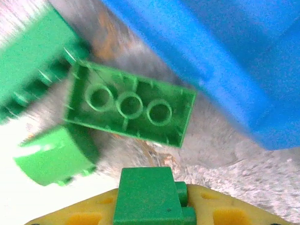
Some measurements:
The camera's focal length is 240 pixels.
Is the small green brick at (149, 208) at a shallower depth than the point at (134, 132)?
Yes

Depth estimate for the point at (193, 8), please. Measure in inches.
Around 5.3 in

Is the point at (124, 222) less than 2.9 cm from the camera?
No

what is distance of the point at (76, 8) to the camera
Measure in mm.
Around 135 mm

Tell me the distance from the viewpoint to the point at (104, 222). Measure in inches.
Around 2.6 in

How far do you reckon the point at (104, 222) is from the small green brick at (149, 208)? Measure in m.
Around 0.013 m

